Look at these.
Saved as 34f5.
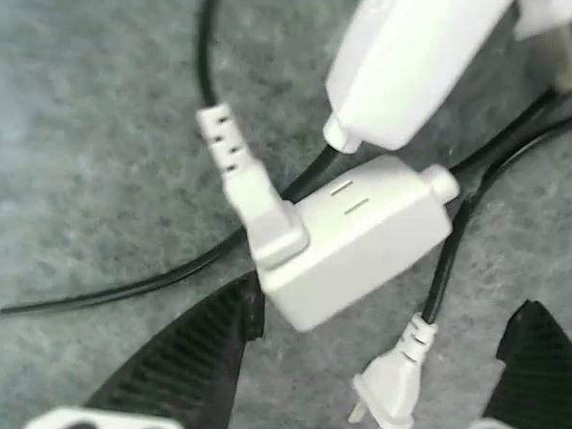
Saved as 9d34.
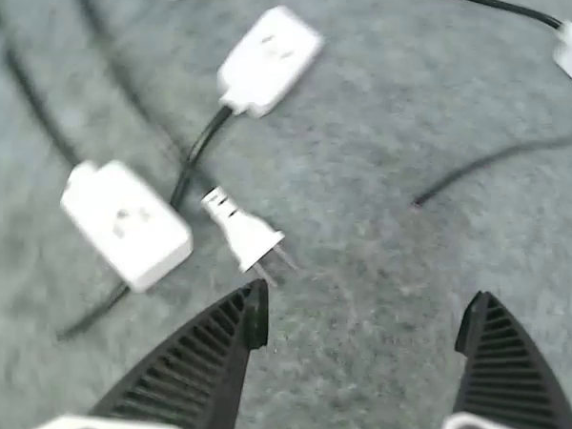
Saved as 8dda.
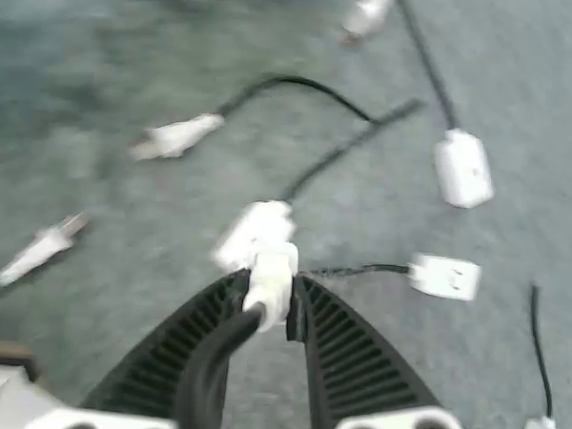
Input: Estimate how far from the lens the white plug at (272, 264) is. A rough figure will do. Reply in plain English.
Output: Approximately 13 cm.
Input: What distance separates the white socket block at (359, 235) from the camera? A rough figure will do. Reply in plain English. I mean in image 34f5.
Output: Approximately 11 cm.
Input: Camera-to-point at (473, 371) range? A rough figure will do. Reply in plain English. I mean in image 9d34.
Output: 9 cm from the camera.
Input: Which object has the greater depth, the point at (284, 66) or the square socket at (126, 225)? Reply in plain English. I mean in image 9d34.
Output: The point at (284, 66), by depth.
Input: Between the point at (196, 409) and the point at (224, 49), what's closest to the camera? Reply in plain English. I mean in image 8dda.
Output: That would be the point at (196, 409).
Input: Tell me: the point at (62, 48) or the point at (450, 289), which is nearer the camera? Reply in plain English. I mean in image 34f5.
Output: That's the point at (62, 48).
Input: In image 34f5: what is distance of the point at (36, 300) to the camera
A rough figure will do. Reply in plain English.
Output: It's 15 cm away.
